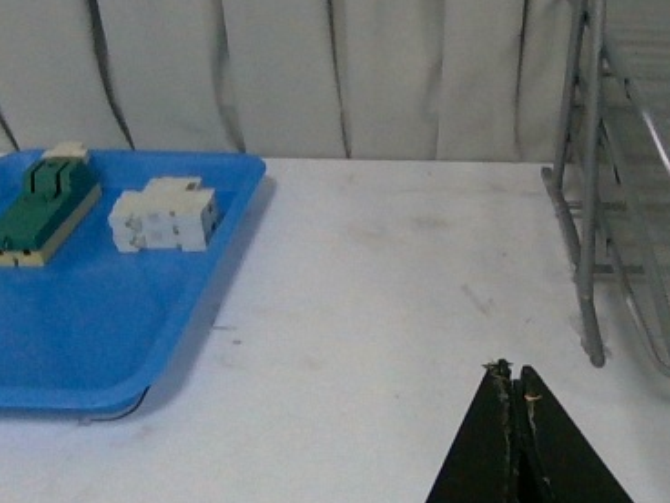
How far should the jaws open to grab the white terminal block at (162, 217)? [cm]
8.3 cm
quick check: the rack at (590, 221) or the green-and-cream component at (37, 206) closer to cam?
the rack
For this image, determine the depth of the white terminal block at (162, 217). [cm]
58.0 cm
Please give distance of the green-and-cream component at (37, 206) from the rack at (590, 221). [cm]
45.0 cm
